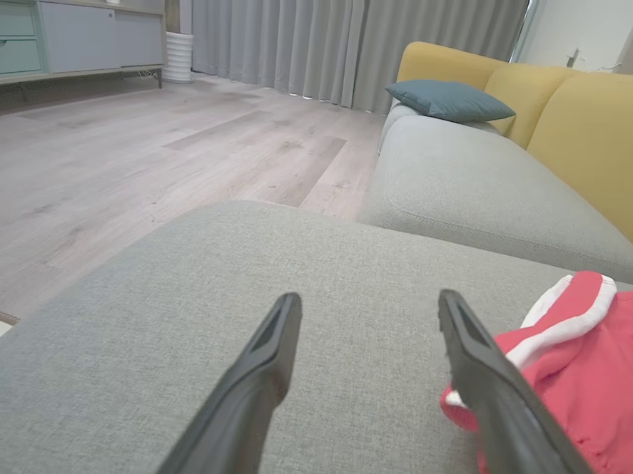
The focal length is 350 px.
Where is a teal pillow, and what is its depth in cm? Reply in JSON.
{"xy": [454, 102], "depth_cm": 154.8}
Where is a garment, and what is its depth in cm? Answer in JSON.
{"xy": [626, 380], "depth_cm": 20.9}
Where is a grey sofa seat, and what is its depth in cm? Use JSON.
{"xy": [464, 191], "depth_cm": 69.1}
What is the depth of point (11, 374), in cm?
20.7
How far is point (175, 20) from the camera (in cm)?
267.5
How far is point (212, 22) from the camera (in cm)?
322.8
